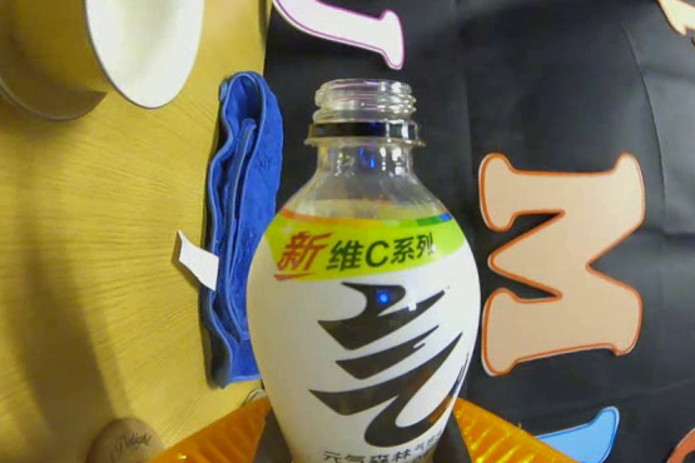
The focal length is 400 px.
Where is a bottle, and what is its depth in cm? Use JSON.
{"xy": [363, 273], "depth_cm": 8.2}
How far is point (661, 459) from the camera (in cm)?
58.2
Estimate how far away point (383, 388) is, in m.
0.084
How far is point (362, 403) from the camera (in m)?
0.085
